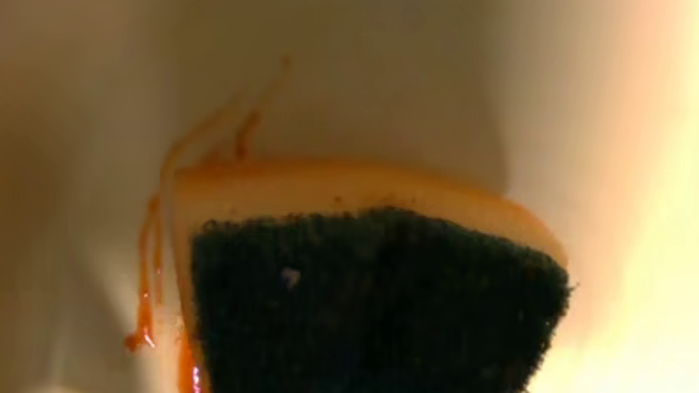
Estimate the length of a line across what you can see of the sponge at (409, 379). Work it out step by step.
True size ≈ 4.2 cm
Opposite edges: (204, 379), (527, 379)
Size in the image = 527 - 204 = 323 px
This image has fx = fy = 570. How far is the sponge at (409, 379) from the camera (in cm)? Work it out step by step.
Distance = focal length * true size / size in the image = 570 * 4.2 / 323 = 7.4 cm
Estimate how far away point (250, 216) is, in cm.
6.7
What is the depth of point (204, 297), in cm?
6.4
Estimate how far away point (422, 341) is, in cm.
7.3
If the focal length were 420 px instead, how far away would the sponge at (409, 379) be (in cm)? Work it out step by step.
Distance = focal length * true size / size in the image = 420 * 4.2 / 323 = 5.5 cm
